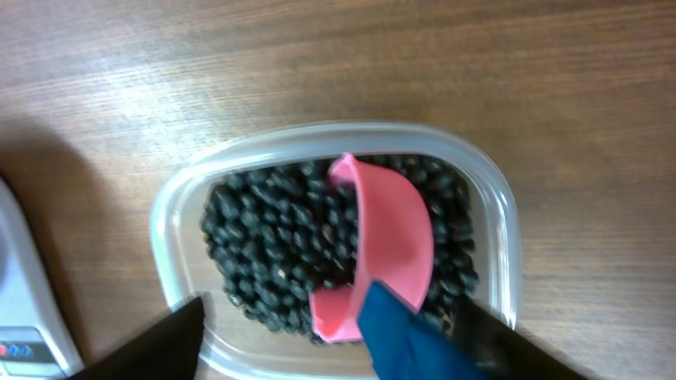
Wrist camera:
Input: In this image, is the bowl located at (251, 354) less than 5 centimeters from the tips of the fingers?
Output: no
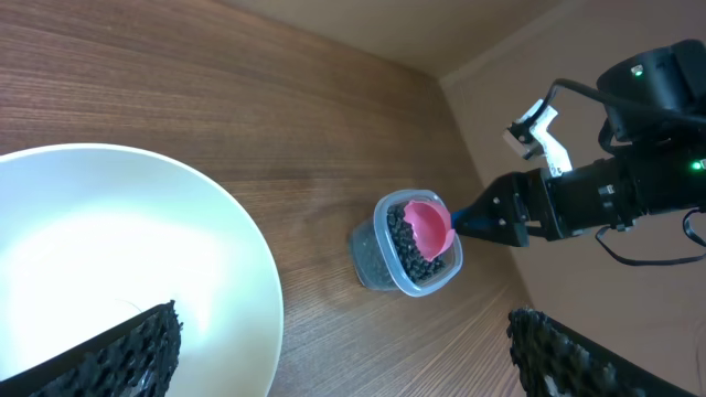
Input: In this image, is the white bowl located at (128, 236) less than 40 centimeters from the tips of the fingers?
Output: yes
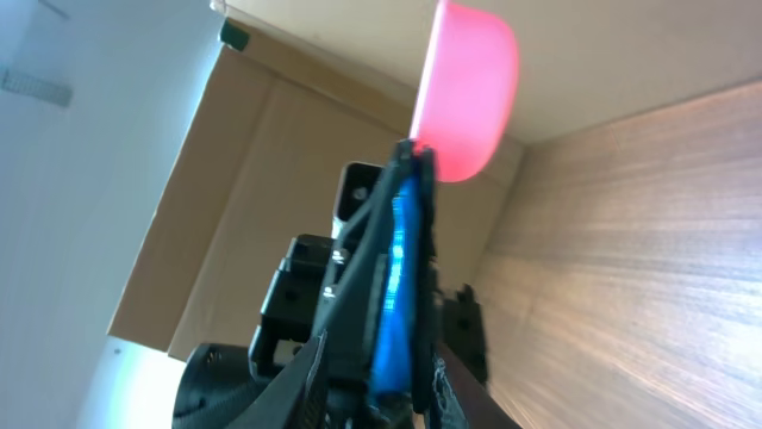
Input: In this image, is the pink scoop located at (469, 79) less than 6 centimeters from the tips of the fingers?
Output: no
